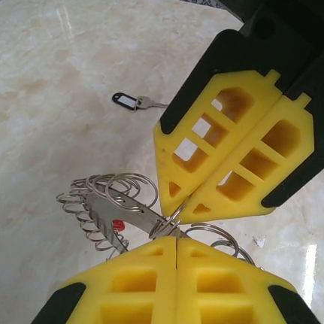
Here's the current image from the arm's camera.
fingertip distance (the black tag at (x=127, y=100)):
0.375 m
